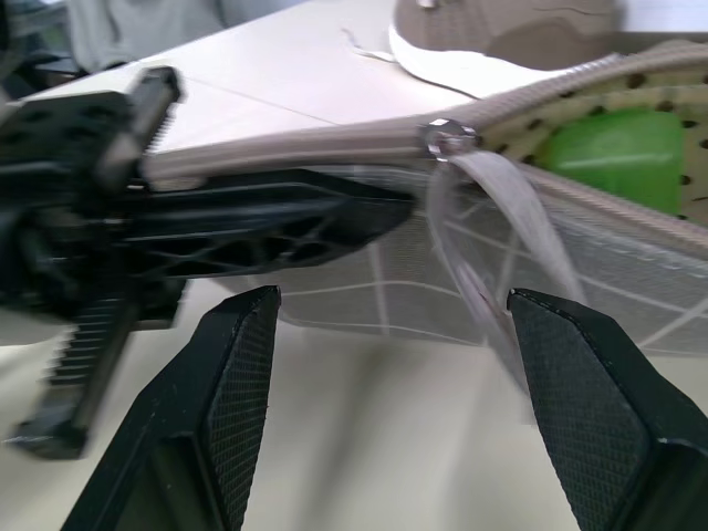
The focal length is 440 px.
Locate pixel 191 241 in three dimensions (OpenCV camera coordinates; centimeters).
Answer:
(-3.8, -0.6, 10.7)

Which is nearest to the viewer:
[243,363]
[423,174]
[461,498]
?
[243,363]

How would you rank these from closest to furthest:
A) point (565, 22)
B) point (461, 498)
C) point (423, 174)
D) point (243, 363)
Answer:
point (243, 363) < point (423, 174) < point (461, 498) < point (565, 22)

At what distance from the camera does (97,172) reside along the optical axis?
0.339ft

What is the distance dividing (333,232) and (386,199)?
0.050ft

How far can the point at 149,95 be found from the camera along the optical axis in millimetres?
139

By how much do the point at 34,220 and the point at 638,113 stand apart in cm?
14.9

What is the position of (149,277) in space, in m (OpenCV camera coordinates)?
(-0.054, 0.003, 0.117)

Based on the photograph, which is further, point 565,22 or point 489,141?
point 565,22

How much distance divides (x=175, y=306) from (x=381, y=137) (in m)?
0.078

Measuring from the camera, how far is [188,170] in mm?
110

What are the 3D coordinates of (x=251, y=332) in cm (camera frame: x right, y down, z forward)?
(-1.8, 1.2, 7.9)

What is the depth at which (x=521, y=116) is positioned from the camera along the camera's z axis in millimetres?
103

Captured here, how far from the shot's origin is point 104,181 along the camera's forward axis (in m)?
0.104

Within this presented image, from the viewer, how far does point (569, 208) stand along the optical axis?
9.8 centimetres

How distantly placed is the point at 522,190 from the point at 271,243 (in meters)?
0.060

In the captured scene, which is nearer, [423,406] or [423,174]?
[423,174]

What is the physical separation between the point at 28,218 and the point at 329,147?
71mm

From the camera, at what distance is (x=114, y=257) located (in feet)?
0.366

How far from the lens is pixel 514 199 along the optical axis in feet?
0.300

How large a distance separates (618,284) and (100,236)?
5.12 inches

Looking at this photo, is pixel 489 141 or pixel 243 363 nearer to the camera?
pixel 243 363

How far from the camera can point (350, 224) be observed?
0.349ft
